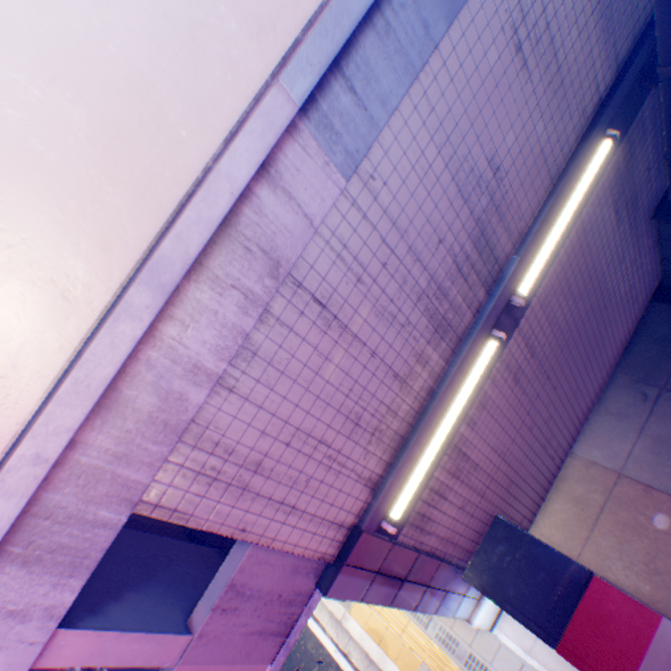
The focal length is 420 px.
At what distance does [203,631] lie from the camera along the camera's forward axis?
10.1 ft

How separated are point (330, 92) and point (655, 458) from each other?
278 inches

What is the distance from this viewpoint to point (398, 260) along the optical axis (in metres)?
3.39

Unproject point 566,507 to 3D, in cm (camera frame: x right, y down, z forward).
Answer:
(362, 272, 689)

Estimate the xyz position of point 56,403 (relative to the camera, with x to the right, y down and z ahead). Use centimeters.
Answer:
(-134, 33, 194)

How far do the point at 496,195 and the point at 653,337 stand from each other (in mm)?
5315

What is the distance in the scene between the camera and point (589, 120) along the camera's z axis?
15.7 feet

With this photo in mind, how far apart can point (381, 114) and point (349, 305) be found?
4.24 feet

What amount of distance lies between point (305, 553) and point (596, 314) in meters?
5.36

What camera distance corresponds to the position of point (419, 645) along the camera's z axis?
6984 millimetres

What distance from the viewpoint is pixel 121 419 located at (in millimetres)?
2236

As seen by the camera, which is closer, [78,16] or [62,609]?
[78,16]

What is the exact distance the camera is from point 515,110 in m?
3.87

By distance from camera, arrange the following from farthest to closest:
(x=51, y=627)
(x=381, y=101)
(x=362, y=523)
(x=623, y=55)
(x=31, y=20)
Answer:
(x=623, y=55) > (x=362, y=523) > (x=381, y=101) > (x=51, y=627) > (x=31, y=20)

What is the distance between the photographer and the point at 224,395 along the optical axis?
265cm

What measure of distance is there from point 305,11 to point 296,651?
1001 cm

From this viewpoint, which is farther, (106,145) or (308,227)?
(308,227)

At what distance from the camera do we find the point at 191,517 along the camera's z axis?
107 inches

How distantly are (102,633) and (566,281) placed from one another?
19.1 ft

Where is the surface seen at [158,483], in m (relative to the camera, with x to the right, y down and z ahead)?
(-1.08, 0.90, 2.50)

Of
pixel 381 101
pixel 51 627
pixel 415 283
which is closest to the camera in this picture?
pixel 51 627

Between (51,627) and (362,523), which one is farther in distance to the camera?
(362,523)

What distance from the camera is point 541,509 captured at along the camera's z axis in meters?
7.06
